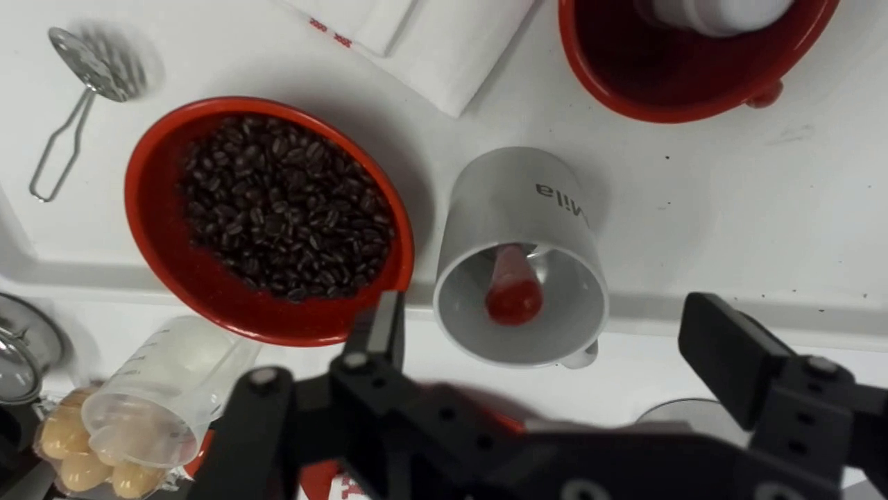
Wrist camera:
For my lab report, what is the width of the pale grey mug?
0.075 meters
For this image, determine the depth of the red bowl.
0.297 meters
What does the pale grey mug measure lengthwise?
0.120 meters
